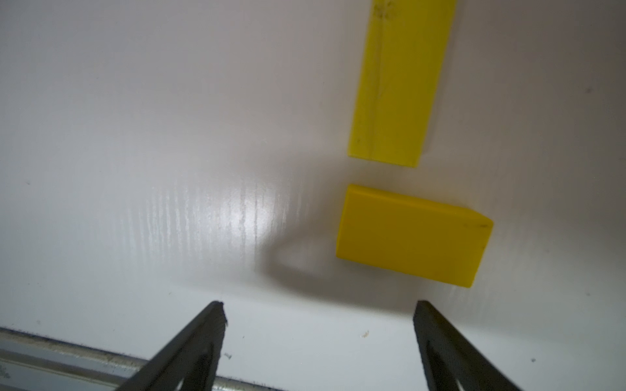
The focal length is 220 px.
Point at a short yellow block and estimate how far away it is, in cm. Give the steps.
Position in the image: (411, 237)
Endpoints: (340, 219), (483, 251)
Apparent size = √((483 − 340)² + (251 − 219)²) = 147 px
Actual size ≈ 6.2 cm
Depth = focal length × actual size / apparent size = 220 × 6.2 / 147 = 9.3 cm
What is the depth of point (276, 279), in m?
0.12
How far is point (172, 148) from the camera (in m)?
0.11
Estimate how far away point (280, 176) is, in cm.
10.8
